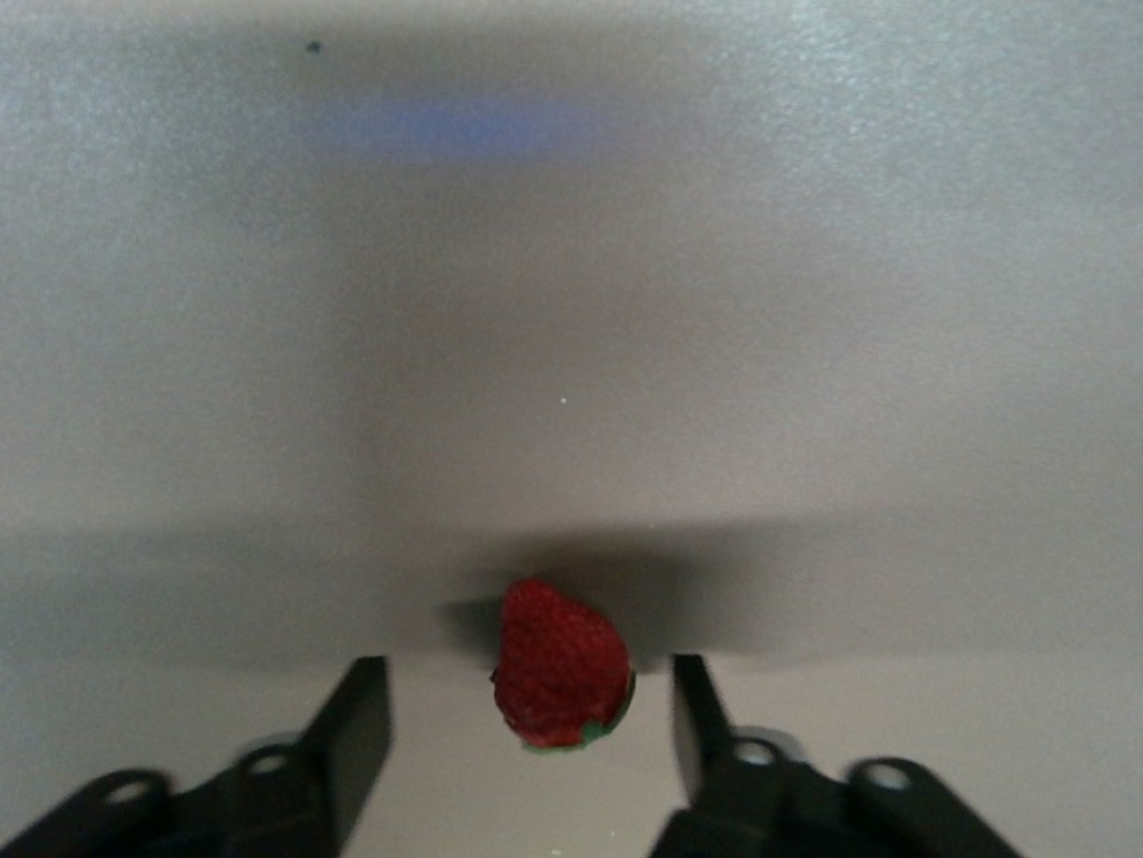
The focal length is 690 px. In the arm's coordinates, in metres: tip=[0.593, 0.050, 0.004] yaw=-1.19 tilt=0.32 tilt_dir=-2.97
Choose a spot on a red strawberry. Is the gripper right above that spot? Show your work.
Red strawberry: pixel (565, 678)
Going straight down, the gripper lands at: (530, 683)
Error right in the image ≈ 0.010 m
Error up in the image ≈ 0.017 m
Image right, in the arm's axes = (cos(yaw), sin(yaw)) = (cos(-1.19), sin(-1.19)) = (0.372, -0.928)
Image up, in the arm's axes = (-sin(yaw), cos(yaw)) = (0.928, 0.372)
Move = error right * image right + error up * image up = 0.010 * (0.372, -0.928) + 0.017 * (0.928, 0.372) = (0.019, -0.003) m
Goal = tip + move = (0.593, 0.050) + (0.019, -0.003) = (0.612, 0.047) m
Length of the move = sqrt(0.019^2 + (-0.003)^2) = 0.019 m
Lined up (within 0.02 m)? 0.019 < 0.02, so yes
